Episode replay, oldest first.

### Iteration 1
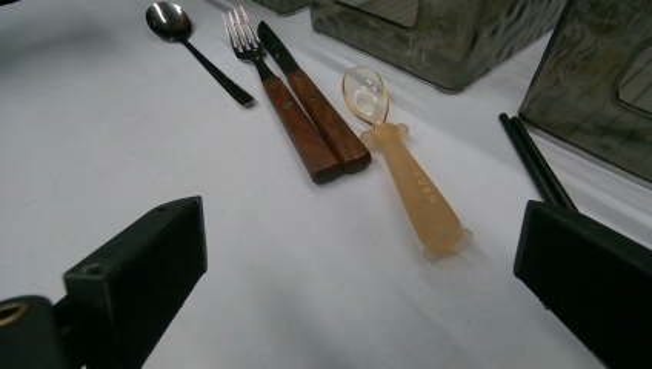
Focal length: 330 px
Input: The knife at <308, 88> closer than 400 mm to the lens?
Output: Yes
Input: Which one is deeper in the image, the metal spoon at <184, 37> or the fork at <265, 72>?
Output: The metal spoon
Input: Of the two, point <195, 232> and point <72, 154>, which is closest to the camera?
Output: Point <195, 232>

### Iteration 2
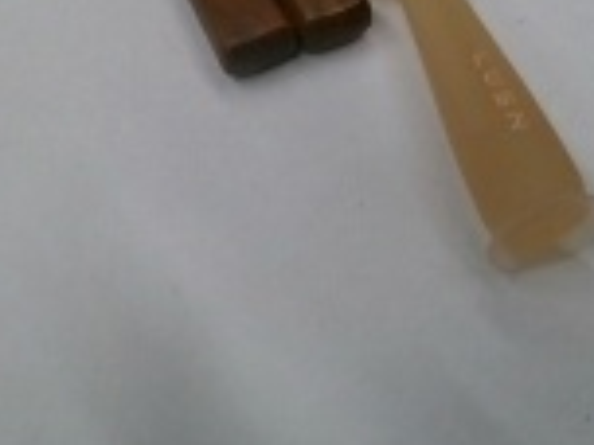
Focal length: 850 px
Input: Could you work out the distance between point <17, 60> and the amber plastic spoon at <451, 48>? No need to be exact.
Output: 94 mm
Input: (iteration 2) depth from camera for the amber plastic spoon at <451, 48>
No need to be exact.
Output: 159 mm

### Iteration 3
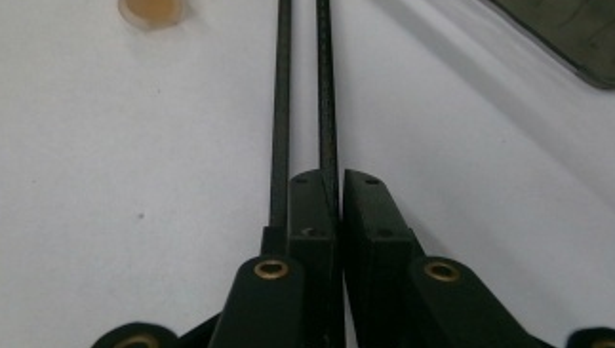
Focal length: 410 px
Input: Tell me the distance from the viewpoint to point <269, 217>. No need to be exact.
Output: 122 mm
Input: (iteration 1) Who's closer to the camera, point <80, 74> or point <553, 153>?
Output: Point <553, 153>
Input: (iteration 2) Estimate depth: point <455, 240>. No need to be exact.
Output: 154 mm
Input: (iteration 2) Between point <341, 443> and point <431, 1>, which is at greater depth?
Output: Point <431, 1>
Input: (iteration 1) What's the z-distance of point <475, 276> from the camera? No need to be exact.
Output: 135 mm
